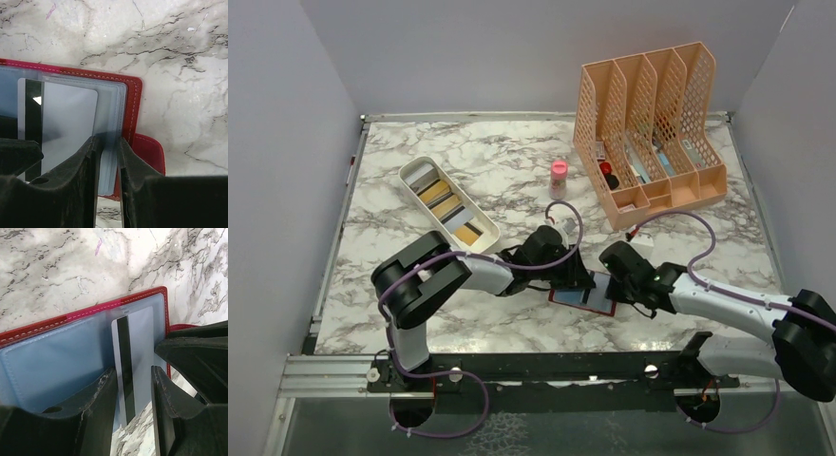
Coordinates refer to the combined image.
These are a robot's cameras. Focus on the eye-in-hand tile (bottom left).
Which object, the pale credit card near (137,342) or the surface at (162,329), has more distance to the camera? Reply in plain English. -> the surface at (162,329)
Which is more close to camera, the surface at (173,305) or the surface at (1,362)? Reply in plain English. -> That would be the surface at (1,362).
Determine whether the surface at (18,437) or the surface at (8,243) is closer to the camera. Reply in plain English. -> Closer: the surface at (18,437)
